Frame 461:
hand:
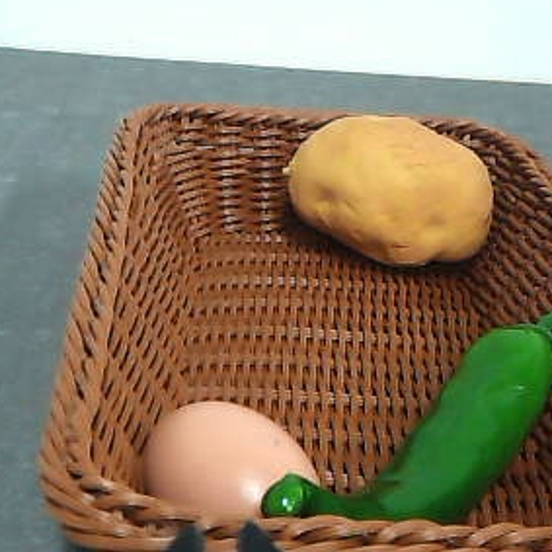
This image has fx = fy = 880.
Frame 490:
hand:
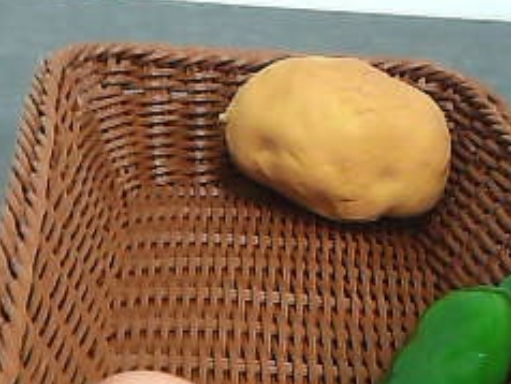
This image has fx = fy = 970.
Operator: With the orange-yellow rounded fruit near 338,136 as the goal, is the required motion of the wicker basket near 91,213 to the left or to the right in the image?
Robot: Right
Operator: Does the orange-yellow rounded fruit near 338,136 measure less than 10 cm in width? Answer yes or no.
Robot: Yes
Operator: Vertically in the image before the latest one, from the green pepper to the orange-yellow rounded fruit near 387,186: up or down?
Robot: Up
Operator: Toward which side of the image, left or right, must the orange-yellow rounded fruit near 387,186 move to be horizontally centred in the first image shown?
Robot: Left
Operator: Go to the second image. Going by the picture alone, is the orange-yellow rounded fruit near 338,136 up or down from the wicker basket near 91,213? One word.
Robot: Up
